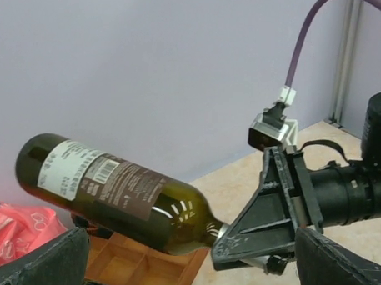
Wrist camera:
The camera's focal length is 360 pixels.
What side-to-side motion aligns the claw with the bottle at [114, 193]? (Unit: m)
0.072 metres to the left

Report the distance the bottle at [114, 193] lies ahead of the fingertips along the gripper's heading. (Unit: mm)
136 millimetres

